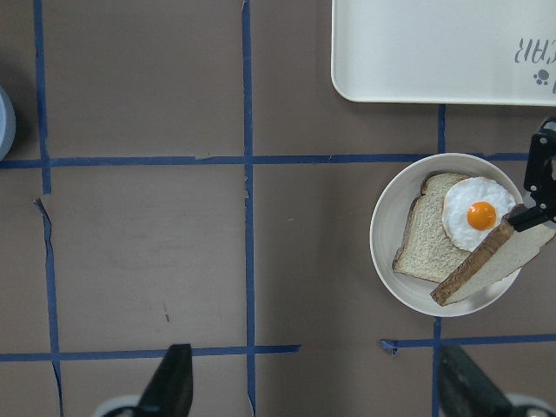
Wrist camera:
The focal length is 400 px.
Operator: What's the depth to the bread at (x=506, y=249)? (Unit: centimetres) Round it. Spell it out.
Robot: thirty-nine centimetres
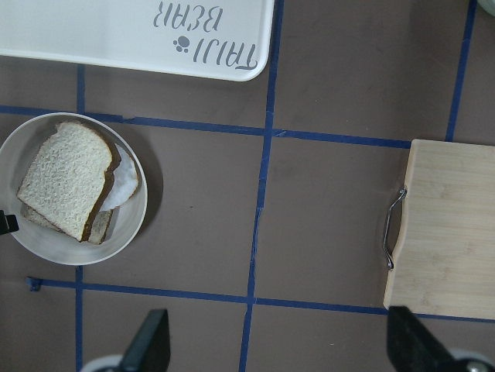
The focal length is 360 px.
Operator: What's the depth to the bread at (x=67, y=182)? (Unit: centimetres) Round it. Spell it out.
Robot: forty-four centimetres
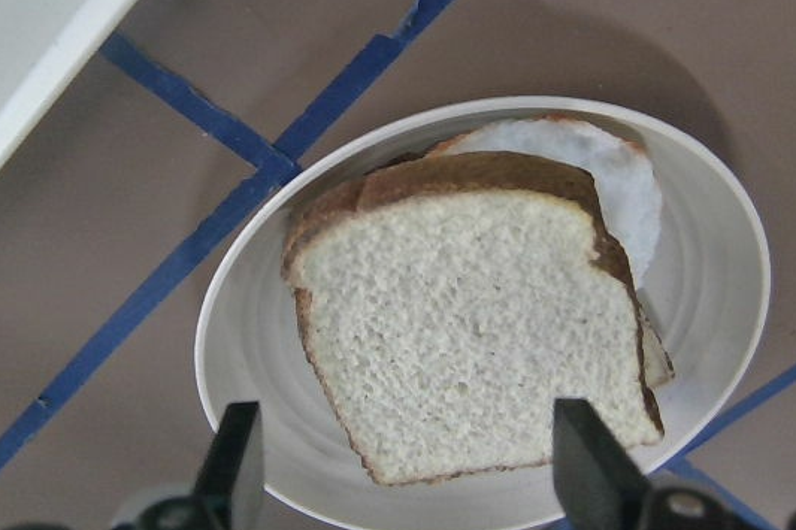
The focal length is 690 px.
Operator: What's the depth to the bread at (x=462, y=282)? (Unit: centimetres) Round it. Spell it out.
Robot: twenty centimetres
